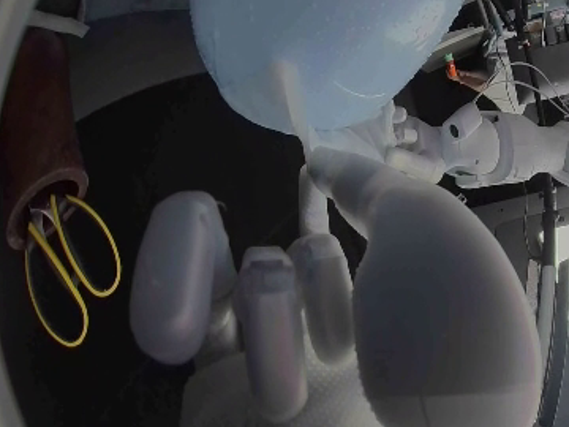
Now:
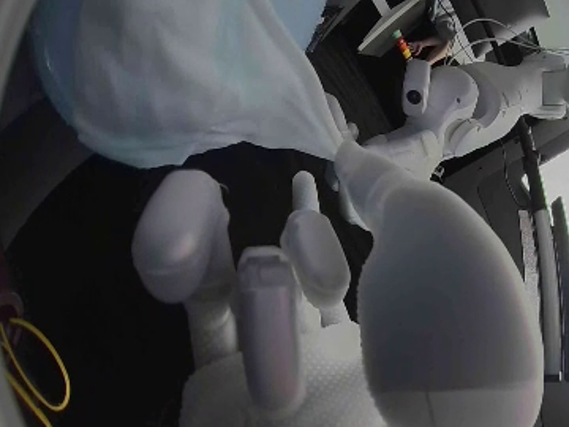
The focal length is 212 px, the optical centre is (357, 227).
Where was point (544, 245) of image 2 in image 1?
[545, 298]
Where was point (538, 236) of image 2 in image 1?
[541, 288]
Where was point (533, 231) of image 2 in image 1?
[538, 282]
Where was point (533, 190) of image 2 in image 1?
[546, 245]
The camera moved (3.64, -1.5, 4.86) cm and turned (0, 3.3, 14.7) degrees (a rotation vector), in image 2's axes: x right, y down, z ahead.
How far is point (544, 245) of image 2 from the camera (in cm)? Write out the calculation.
Match in image 1: (545, 298)
Lens distortion: too large to triangulate
Depth ≈ 42.1 cm
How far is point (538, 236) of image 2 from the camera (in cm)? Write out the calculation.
Match in image 1: (541, 288)
Lens distortion: too large to triangulate
Depth ≈ 44.4 cm
